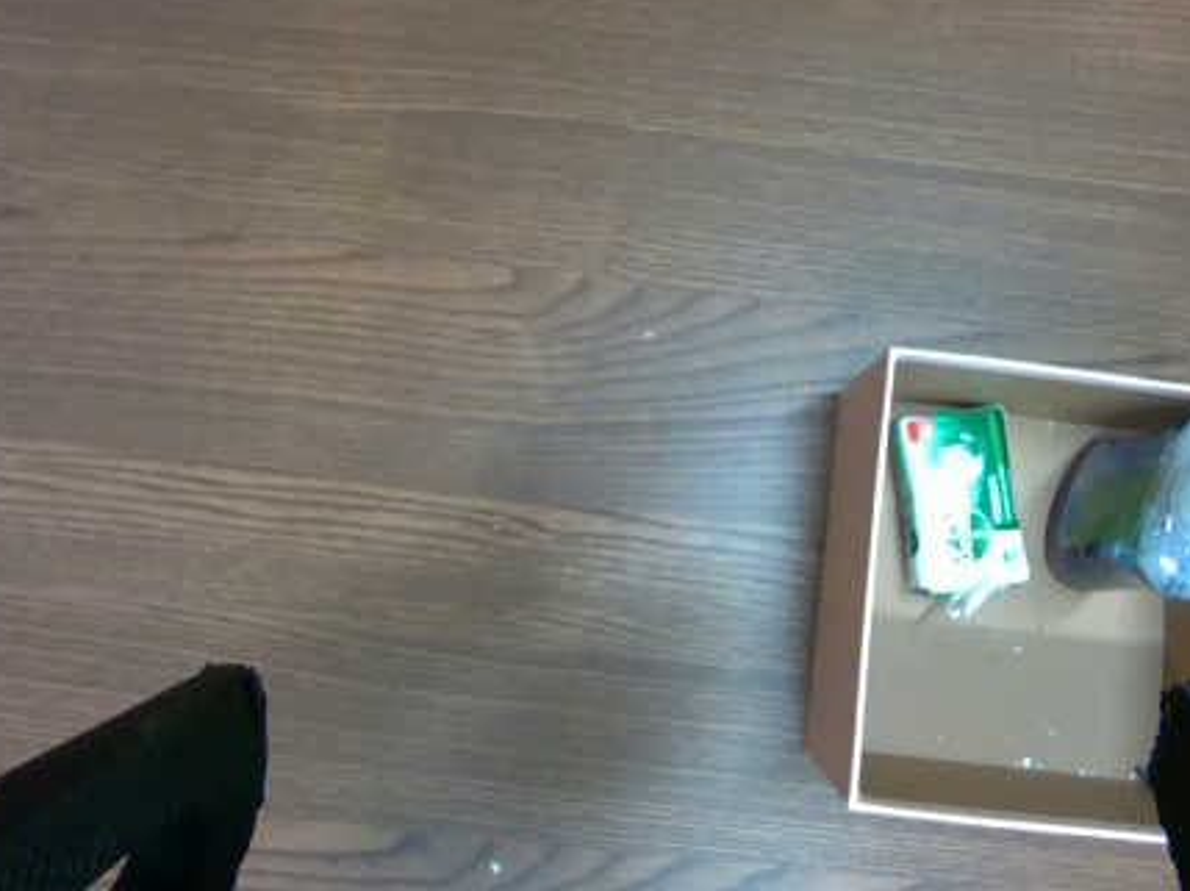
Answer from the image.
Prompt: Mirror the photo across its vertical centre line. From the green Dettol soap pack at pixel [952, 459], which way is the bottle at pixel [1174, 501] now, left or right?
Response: Left.

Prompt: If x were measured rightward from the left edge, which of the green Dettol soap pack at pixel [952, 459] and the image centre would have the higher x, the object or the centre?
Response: The object.

